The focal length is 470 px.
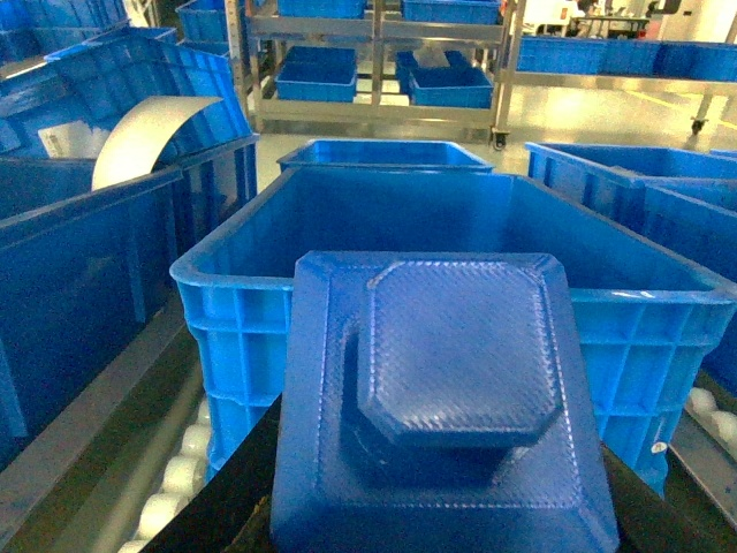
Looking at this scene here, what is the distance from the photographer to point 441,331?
6.2cm

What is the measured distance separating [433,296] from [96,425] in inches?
14.82

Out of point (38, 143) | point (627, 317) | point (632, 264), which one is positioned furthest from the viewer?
point (38, 143)

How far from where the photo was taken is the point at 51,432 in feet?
1.124

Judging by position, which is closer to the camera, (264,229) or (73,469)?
(73,469)

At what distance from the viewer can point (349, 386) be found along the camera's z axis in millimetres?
62

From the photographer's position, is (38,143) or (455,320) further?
(38,143)

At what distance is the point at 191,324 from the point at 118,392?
0.635 ft

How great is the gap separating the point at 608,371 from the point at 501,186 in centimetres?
41.3

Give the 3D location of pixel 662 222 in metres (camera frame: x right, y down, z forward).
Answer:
(0.350, -0.080, 0.570)

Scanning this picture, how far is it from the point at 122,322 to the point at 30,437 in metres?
0.159

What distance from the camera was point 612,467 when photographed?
6.6cm

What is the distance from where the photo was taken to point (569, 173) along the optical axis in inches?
33.07

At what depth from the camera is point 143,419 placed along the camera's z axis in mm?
399

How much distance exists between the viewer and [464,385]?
0.059 metres

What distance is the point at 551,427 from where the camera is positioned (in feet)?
0.200

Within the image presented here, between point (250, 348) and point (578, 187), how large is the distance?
0.713 m

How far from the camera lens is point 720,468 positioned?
1.091 feet

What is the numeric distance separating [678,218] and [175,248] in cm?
61.5

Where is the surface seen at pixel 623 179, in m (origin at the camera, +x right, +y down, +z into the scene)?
(0.341, -0.151, 0.645)

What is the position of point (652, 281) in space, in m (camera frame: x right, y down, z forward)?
(0.192, -0.004, 0.325)

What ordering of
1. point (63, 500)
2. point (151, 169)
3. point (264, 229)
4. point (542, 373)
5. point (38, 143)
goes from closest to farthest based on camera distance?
1. point (542, 373)
2. point (63, 500)
3. point (264, 229)
4. point (151, 169)
5. point (38, 143)

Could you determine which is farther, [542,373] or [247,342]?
[247,342]
